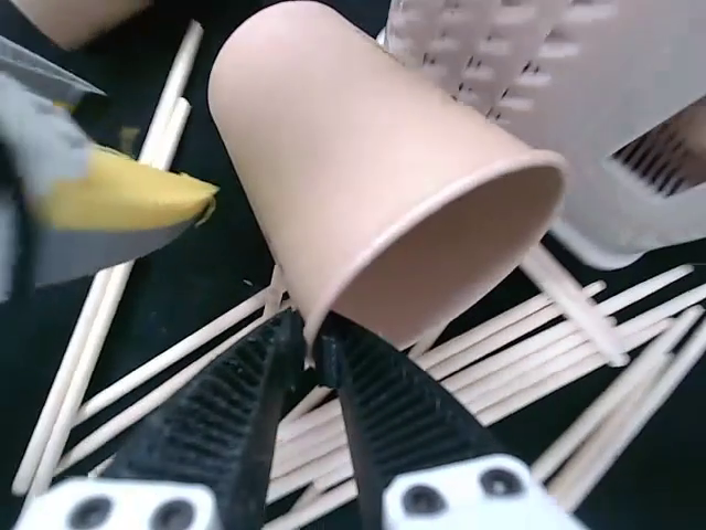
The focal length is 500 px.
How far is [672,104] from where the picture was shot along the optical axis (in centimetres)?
13.0

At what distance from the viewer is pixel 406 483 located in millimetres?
79

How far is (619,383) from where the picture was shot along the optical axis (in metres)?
0.200

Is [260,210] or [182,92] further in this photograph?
[182,92]

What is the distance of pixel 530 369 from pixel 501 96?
0.338ft

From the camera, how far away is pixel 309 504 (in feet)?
0.626

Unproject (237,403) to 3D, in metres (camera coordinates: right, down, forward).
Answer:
(-0.021, 0.029, 0.099)

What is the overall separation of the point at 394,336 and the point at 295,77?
94 mm

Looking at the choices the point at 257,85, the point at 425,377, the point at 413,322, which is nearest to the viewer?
the point at 425,377

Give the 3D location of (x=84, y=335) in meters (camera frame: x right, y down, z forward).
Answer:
(-0.100, 0.030, 0.192)

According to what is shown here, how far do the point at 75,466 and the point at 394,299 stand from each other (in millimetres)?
137

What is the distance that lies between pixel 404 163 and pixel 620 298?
147mm

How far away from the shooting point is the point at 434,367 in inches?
7.77

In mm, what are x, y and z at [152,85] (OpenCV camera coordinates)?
(-82, -73, 214)

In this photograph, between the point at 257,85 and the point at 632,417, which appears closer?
the point at 257,85

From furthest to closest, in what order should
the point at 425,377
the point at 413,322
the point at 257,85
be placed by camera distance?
the point at 413,322 > the point at 257,85 > the point at 425,377

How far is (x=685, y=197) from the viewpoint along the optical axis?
0.512 feet

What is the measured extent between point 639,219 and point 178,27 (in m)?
0.201

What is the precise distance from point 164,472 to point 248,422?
0.68 inches

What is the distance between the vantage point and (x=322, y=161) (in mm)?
116

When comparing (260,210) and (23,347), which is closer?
(260,210)

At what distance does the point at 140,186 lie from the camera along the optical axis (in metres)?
0.113

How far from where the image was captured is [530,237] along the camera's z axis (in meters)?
0.154
